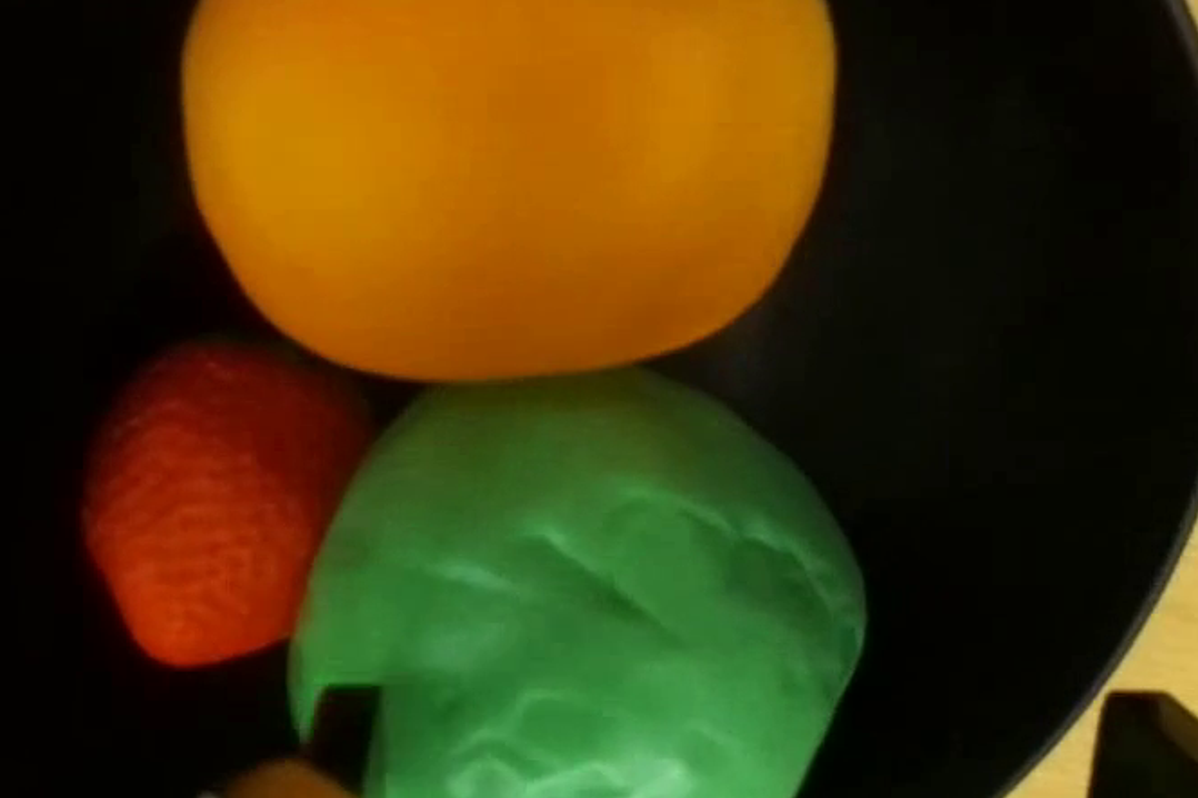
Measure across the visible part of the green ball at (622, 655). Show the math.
Physical span ~ 6.8 cm
Opposite edges: (341, 499), (813, 761)
Apparent span = sqrt((813 - 341)**2 + (761 - 499)**2) = 540 px
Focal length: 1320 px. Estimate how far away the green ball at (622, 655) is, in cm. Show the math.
Depth = focal length * physical span / apparent span = 1320 * 6.8 / 540 = 16.6 cm
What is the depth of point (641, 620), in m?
0.154
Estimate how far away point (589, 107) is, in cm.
13.3
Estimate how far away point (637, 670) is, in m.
0.153
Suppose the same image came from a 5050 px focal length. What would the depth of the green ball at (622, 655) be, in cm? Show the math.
Depth = focal length * physical span / apparent span = 5050 * 6.8 / 540 = 63.6 cm
